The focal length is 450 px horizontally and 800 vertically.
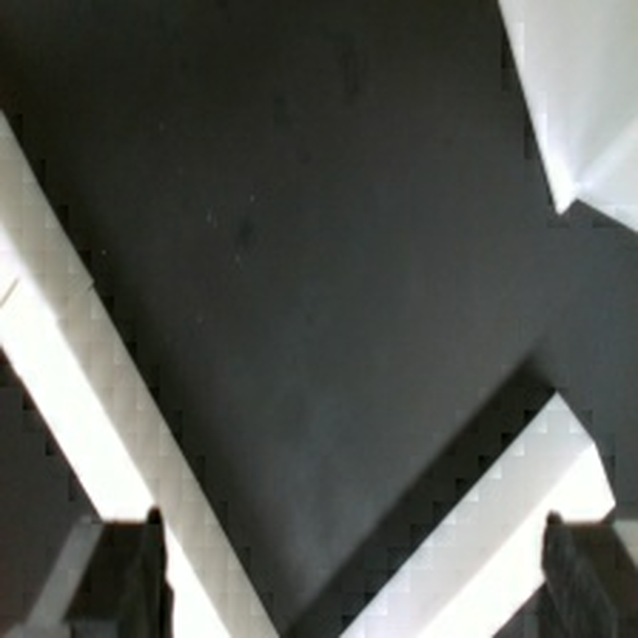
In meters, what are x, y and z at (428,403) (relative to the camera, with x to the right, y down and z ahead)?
(0.050, 0.024, 0.213)

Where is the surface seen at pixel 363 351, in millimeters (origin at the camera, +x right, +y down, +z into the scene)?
(18, 10, 207)

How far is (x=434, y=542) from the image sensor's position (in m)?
0.221

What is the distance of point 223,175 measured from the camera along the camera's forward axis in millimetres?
191

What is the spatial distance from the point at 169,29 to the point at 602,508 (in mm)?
211

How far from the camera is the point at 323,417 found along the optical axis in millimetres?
212

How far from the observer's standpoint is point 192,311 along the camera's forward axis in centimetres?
20.1

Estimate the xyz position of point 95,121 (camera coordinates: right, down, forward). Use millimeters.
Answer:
(-94, -45, 186)

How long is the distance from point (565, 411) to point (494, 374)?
31 millimetres

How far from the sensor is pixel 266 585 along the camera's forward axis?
226mm

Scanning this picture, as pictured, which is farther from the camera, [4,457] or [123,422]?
[4,457]

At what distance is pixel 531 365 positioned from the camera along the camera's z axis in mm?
212

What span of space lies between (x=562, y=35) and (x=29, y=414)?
250 millimetres

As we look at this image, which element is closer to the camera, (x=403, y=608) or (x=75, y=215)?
(x=75, y=215)

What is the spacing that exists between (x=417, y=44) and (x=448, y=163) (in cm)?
3.1

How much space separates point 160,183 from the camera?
19.1 centimetres

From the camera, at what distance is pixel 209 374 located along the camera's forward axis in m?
0.206

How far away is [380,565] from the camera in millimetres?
227

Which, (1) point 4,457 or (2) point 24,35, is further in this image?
(1) point 4,457

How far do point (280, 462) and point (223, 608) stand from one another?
0.044 meters

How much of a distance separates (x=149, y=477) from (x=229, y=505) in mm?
43
